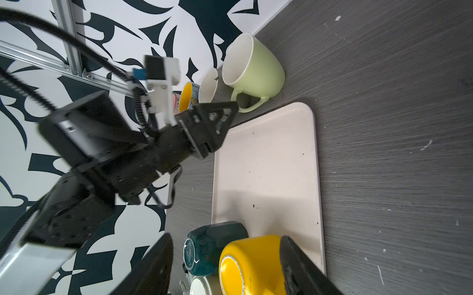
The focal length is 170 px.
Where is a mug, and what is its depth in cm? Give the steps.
Position in the image: (252, 70)
Edges: (229, 85), (273, 54)
Span in the image = √((273 - 229)² + (85 - 54)²) = 54 px
True span ≈ 9.0 cm
Depth = focal length × true span / span in the image = 170 × 9.0 / 54 = 28.3 cm
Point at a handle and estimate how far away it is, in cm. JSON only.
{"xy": [237, 91], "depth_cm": 29.5}
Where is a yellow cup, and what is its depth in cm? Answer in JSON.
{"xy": [250, 269], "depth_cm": 20.4}
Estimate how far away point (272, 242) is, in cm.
25.4
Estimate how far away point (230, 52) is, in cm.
30.9
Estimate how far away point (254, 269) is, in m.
0.20
